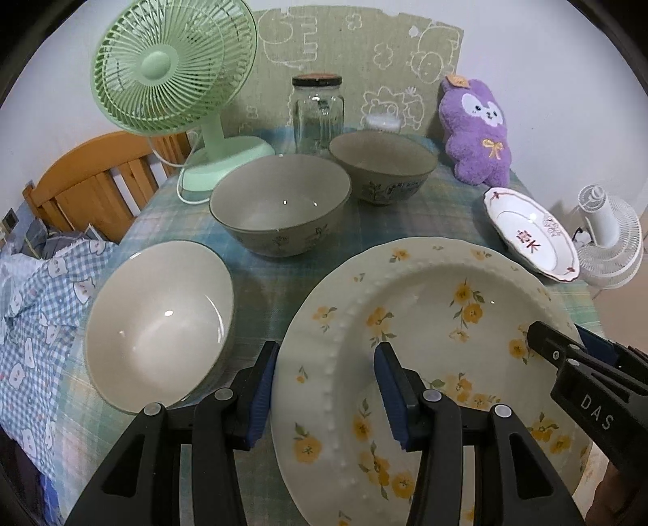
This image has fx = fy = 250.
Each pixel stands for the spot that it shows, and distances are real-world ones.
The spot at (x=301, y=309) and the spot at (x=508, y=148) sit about 44.5 cm from each other.
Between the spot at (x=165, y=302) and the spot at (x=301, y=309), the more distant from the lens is the spot at (x=165, y=302).
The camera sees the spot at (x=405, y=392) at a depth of 7.6 cm.
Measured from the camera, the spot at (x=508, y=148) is 29.8 cm away.
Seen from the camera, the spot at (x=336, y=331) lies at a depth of 11.3 cm.
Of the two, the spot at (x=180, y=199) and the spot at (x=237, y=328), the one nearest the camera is the spot at (x=237, y=328).
